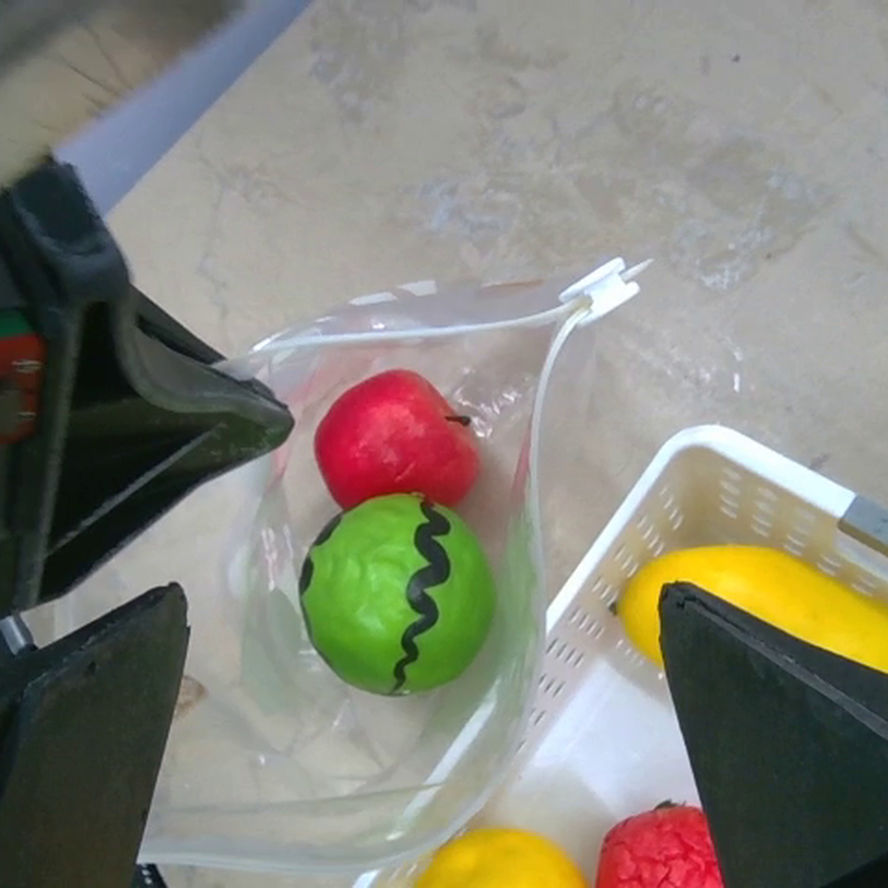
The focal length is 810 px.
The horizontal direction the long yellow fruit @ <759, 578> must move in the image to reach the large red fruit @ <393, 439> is left.
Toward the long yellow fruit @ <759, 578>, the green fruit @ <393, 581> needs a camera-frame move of 13.8cm to the right, 0.2cm up and 0.7cm back.
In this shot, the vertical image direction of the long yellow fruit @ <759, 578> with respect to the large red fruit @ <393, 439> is down.
